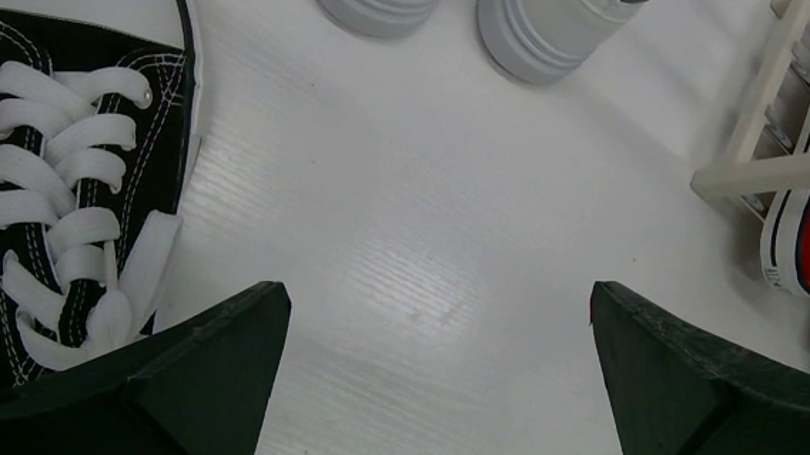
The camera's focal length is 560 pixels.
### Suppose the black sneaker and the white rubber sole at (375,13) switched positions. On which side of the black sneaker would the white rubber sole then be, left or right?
Left.

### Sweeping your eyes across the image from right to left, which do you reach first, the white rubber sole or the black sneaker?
The white rubber sole.

